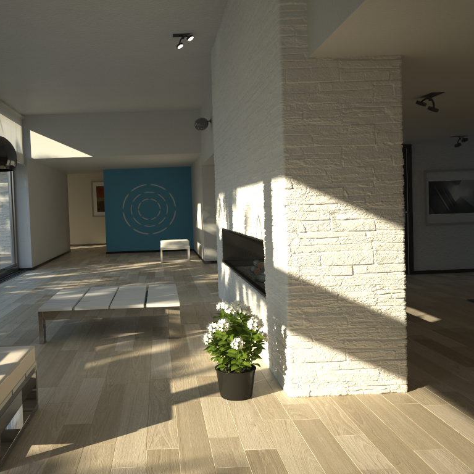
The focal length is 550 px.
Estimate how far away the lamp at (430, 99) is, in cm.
437.0
